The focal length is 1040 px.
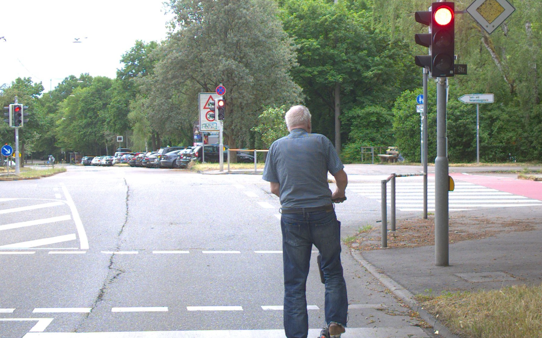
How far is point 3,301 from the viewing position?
10.1m

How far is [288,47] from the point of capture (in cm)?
5458

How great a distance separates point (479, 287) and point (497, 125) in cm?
3453

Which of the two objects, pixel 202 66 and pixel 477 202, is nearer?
pixel 477 202

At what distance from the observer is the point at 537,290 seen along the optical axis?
952cm

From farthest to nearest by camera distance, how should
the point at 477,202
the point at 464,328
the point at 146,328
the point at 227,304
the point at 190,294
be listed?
the point at 477,202 > the point at 190,294 > the point at 227,304 > the point at 146,328 > the point at 464,328

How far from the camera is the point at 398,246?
15.0 m

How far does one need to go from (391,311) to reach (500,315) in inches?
75.1

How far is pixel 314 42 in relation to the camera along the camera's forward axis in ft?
199

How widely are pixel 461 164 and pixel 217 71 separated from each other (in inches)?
595

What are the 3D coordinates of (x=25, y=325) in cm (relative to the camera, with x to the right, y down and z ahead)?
(-208, 132, 878)

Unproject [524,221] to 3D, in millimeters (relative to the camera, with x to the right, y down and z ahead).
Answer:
(4576, 956, 18756)

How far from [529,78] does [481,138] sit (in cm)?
433

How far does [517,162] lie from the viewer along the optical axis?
43.6m

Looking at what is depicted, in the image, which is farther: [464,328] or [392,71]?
[392,71]

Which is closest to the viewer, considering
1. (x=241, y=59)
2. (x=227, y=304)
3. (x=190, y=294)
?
(x=227, y=304)

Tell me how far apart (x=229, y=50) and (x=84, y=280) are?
39666mm

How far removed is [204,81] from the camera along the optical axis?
56.8m

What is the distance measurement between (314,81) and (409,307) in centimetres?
5415

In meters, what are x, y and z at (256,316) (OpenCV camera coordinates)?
(-0.13, 1.32, 9.28)

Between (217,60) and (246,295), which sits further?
(217,60)

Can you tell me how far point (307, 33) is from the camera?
2417 inches

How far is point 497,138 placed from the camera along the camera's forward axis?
43.4m
